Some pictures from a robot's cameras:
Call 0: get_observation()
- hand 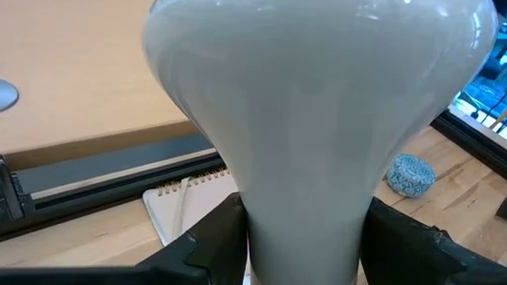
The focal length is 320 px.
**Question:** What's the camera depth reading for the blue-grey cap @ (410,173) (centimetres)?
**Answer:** 43.1 centimeters

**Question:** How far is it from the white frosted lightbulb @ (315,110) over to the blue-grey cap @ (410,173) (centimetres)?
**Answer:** 41.8 centimeters

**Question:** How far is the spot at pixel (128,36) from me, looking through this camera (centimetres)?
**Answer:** 55.8 centimeters

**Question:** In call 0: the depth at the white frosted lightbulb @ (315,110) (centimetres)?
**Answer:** 6.8 centimeters

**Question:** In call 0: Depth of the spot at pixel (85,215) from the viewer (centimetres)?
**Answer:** 30.3 centimeters

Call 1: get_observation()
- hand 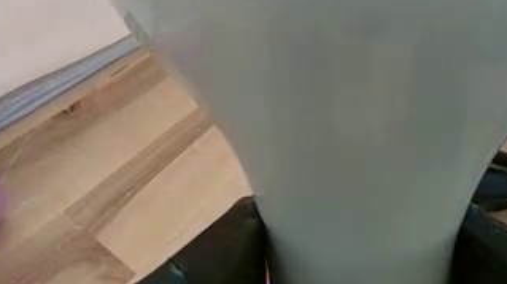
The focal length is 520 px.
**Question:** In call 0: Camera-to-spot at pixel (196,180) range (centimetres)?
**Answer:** 35.5 centimeters

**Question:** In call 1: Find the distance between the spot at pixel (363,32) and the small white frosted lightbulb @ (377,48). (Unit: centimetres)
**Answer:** 0.3 centimeters

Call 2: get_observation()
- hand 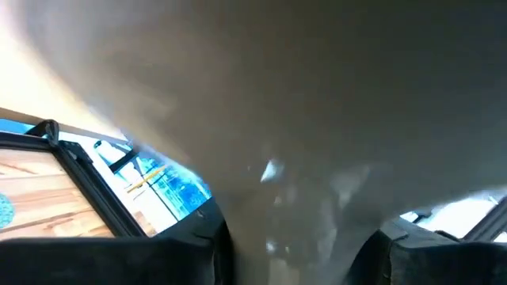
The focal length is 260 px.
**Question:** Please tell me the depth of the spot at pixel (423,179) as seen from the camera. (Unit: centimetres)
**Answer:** 6.4 centimeters

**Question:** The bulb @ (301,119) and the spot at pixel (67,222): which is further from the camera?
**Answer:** the spot at pixel (67,222)

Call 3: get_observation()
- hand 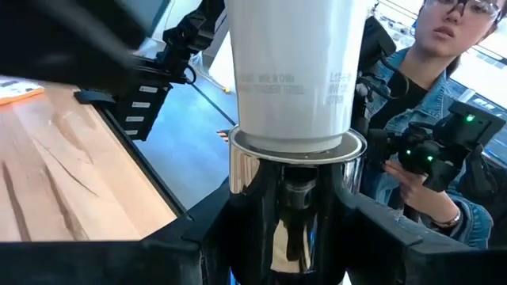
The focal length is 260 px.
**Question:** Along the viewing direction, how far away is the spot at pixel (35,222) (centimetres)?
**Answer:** 22.8 centimeters

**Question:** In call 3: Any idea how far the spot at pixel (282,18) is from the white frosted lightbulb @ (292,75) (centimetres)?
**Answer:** 1.4 centimeters

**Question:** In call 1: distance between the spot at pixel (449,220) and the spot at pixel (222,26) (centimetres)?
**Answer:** 4.8 centimeters

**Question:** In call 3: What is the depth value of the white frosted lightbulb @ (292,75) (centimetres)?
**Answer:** 6.5 centimeters

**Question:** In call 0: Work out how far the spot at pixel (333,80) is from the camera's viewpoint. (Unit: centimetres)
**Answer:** 6.4 centimeters

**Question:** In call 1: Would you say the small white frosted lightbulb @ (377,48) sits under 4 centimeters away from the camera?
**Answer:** no

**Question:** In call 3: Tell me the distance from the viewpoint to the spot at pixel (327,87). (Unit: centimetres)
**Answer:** 6.6 centimeters

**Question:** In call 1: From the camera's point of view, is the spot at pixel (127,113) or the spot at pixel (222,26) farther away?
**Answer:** the spot at pixel (127,113)

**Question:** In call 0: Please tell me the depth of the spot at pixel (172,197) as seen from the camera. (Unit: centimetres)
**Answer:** 32.9 centimeters

